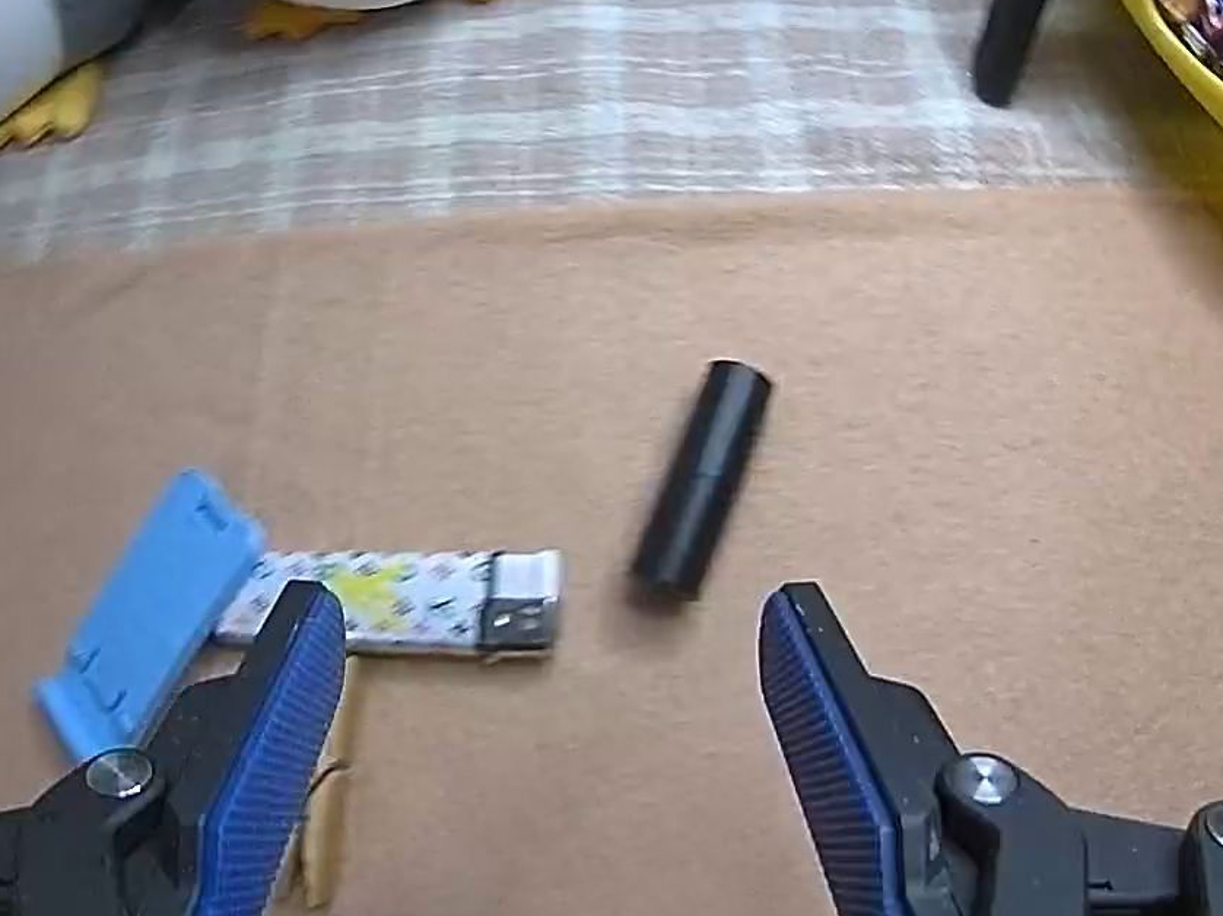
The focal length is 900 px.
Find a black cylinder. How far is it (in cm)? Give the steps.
Position in the image: (702, 484)
Endpoints: (659, 596), (745, 366)
Apparent size = sqrt((745 - 659)^2 + (596 - 366)^2) = 246 px
Physical size ≈ 5.3 cm
Depth = focal length * physical size / apparent size = 900 * 5.3 / 246 = 19.4 cm
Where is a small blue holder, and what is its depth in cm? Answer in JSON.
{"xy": [191, 550], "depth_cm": 20.4}
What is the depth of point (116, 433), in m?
0.23
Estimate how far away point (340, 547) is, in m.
0.21
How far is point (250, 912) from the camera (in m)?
0.07
